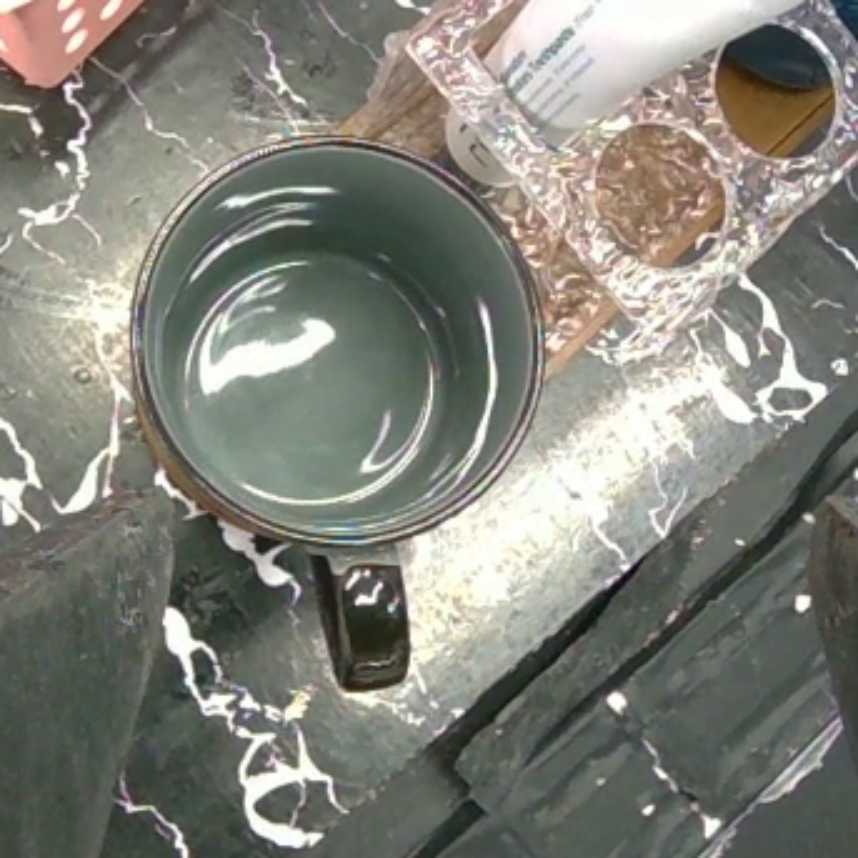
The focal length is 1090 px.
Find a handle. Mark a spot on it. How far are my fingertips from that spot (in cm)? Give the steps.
Where the fingertips would meet: at (486, 519), depth ≈ 14.9 cm
Handle: at (363, 586), depth ≈ 24.0 cm
Ahead = object depth - fingertip depth = 24.0 - 14.9 = 9.1 cm
Right of the fingertips ≈ -2.9 cm
Down from the fingertips ≈ 2.6 cm
Distance = sqrt(ahead^2 + right^2 + down^2) = sqrt(9.1^2 + (-2.9)^2 + 2.6^2) = 9.9 cm
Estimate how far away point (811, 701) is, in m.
0.383
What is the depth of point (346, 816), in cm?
33.7
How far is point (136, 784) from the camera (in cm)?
32.0
